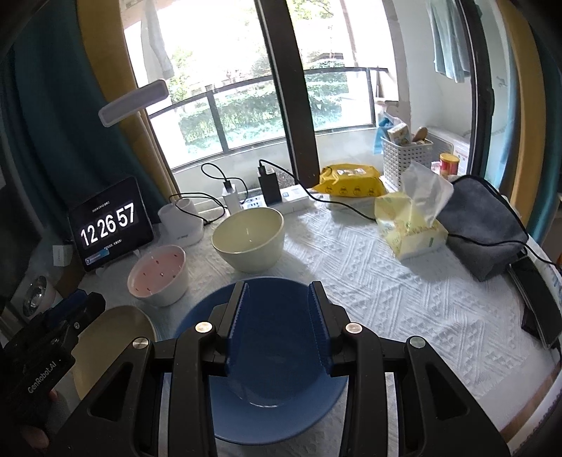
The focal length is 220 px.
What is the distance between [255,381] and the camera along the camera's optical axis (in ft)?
0.638

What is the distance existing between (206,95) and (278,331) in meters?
1.966

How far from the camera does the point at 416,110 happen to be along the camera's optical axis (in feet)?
5.410

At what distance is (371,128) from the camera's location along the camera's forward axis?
74.15 inches

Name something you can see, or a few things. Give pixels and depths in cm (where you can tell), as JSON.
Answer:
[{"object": "desk", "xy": [404, 299], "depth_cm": 24.3}, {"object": "tablet clock", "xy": [109, 225], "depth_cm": 42.3}, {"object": "blue plate", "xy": [274, 415]}, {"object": "pink bowl", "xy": [158, 274], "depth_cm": 36.0}, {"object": "cream bowl", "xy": [249, 239], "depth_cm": 39.3}]

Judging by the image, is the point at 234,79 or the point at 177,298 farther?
the point at 234,79

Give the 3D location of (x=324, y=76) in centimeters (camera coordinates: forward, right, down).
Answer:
(162.0, 43.0, -142.9)

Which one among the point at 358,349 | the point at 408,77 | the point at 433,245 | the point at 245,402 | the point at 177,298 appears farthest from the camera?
the point at 408,77

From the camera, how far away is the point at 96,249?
1.348 ft

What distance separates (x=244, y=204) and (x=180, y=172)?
1.720 metres

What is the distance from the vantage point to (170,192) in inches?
19.49

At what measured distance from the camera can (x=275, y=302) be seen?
0.224 meters

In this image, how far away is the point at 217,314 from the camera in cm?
8.7

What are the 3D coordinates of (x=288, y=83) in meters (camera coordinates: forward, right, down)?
(0.457, 0.027, -0.368)

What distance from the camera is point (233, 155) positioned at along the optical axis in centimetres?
189.1

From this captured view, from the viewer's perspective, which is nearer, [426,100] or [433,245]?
[433,245]

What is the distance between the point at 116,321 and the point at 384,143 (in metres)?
0.645

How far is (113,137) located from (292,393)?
562mm
